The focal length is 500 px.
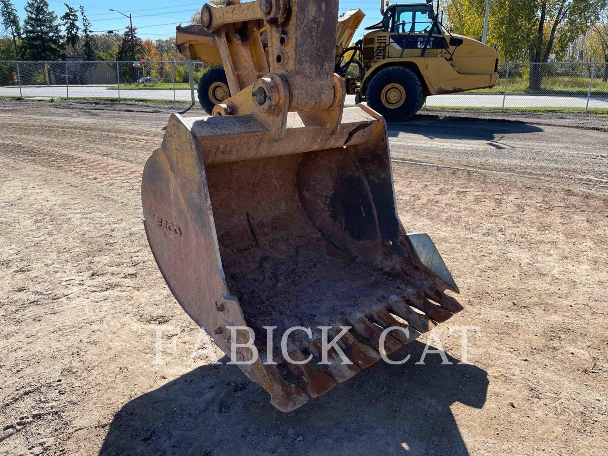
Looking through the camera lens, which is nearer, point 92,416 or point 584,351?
point 92,416

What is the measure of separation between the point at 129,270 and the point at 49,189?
9.63 ft

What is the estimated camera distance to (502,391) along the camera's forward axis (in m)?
2.51

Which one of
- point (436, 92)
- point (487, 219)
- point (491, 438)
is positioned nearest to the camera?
point (491, 438)

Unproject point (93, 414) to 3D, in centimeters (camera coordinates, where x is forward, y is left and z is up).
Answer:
(238, 100, -89)

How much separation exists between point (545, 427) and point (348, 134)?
69.1 inches

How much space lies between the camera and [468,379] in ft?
8.59

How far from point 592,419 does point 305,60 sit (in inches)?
84.0

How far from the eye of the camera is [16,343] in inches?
115

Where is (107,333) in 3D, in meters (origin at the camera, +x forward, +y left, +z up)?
(3.04, 1.20, -0.64)

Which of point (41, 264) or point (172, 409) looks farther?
point (41, 264)

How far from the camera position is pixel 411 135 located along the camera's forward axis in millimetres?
9719

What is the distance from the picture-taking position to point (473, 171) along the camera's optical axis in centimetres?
674

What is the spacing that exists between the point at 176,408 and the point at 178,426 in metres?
0.13

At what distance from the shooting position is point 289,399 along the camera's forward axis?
204 cm

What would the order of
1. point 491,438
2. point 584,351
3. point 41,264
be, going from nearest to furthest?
point 491,438
point 584,351
point 41,264

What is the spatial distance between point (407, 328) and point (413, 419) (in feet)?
1.47

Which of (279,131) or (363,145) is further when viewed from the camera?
(363,145)

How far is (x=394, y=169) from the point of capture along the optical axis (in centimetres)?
696

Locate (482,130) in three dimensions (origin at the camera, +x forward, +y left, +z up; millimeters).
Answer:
(10328, -3691, 2014)

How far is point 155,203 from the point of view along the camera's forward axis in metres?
2.61

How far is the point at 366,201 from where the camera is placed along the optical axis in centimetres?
319

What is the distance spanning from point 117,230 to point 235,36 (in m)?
2.58
